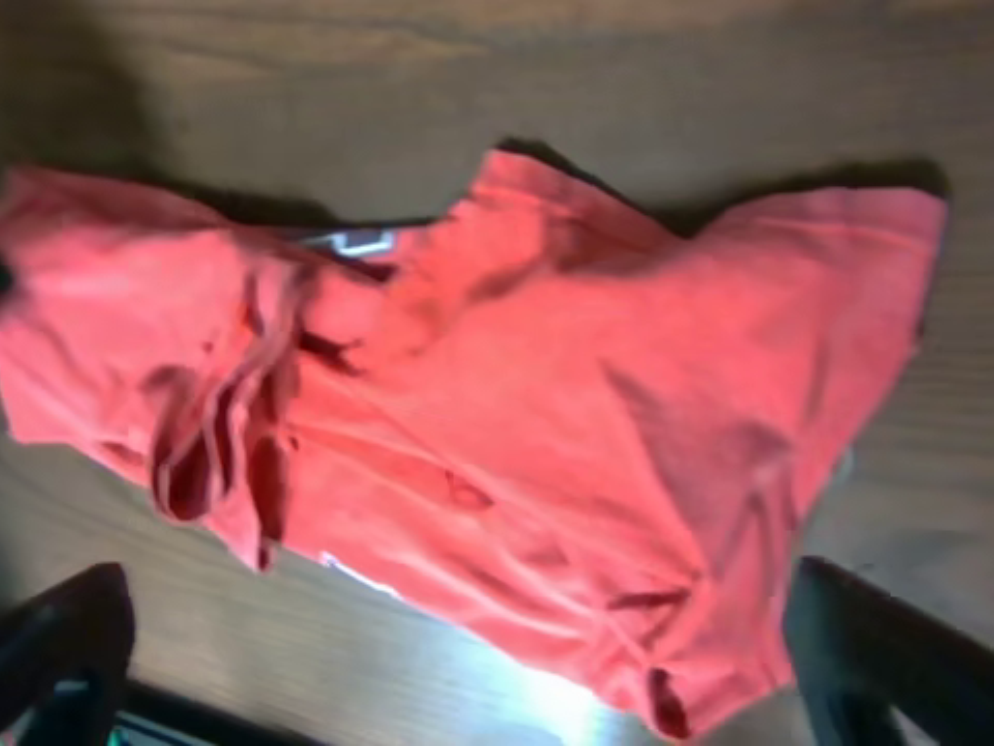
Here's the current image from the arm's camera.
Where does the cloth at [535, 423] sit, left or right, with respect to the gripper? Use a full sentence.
The side of the gripper that the cloth at [535, 423] is on is the right.
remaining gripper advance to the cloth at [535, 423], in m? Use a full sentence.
In the gripper's forward direction, the gap from the tips to the cloth at [535, 423] measures 0.157 m.
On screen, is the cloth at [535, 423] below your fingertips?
No.
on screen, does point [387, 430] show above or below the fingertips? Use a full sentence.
In the photo, point [387, 430] is above the fingertips.
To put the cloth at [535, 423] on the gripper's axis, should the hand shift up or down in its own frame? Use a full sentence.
To aim directly at the cloth at [535, 423], the end effector must shift, in its own frame, down.
